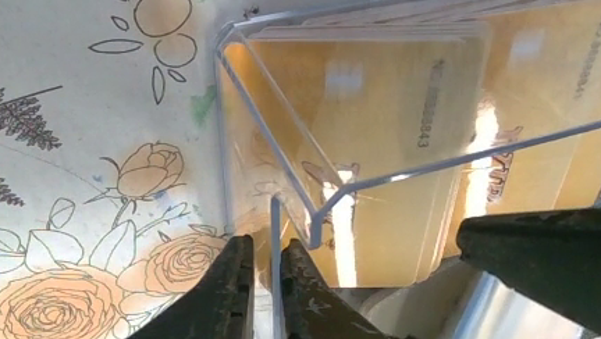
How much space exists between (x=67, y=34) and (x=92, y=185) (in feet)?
0.139

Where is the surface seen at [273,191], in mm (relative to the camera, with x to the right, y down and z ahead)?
(-8, 6, 175)

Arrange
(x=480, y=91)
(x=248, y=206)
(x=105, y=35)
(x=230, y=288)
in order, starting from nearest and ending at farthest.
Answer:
1. (x=230, y=288)
2. (x=105, y=35)
3. (x=480, y=91)
4. (x=248, y=206)

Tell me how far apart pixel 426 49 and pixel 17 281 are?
12.3cm

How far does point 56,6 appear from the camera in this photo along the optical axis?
119mm

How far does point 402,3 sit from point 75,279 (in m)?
0.117

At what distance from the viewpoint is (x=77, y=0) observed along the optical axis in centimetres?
12.0

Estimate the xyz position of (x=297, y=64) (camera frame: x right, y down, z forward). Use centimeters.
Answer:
(-0.1, -2.4, 13.5)

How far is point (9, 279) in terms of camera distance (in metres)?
0.159

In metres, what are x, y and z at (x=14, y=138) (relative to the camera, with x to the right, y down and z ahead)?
(-0.066, -0.007, 0.134)

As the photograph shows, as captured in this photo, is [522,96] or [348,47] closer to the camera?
[348,47]

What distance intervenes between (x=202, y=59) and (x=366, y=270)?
7.8cm

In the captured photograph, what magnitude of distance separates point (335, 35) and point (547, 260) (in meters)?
0.066

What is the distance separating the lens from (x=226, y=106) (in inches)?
5.95

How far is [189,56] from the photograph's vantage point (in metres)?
0.139

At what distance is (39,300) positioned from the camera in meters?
0.168

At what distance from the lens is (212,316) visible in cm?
9.2

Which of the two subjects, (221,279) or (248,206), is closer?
(221,279)

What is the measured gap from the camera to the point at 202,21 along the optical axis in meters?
0.135

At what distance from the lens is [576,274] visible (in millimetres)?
124

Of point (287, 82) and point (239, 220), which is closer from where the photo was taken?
point (287, 82)

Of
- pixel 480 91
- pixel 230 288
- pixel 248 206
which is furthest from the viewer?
pixel 248 206
